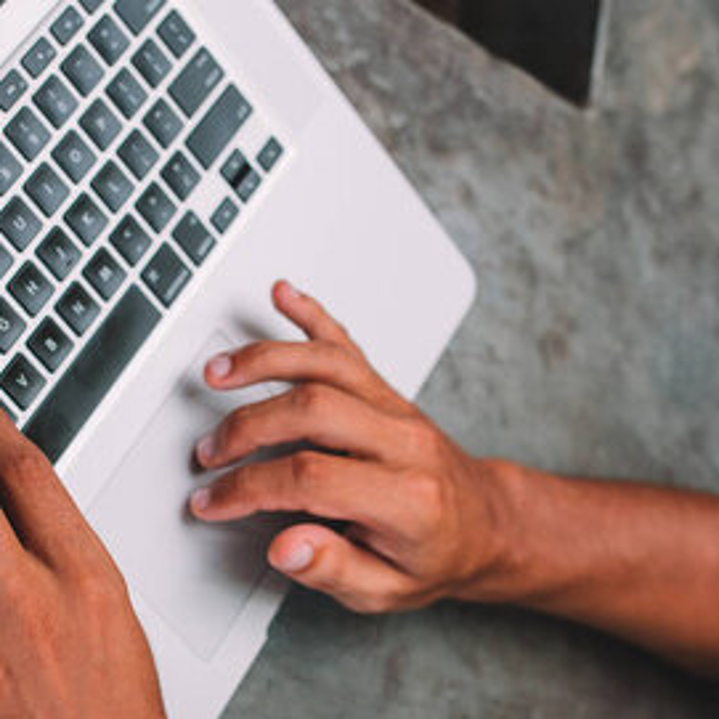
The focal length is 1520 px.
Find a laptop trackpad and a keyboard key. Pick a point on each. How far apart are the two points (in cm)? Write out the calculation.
Laptop trackpad: pixel (165, 523), depth ≈ 57.1 cm
Keyboard key: pixel (94, 372), depth ≈ 55.6 cm
Difference in the image plane ≈ 6.1 cm
Depth difference = 57.1 - 55.6 = 1.5 cm
Distance = sqrt(difference in the image plane^2 + depth difference^2) = sqrt(6.1^2 + 1.5^2) = 6.3 cm
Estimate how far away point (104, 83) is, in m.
0.566
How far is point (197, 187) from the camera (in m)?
0.589
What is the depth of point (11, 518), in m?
0.523
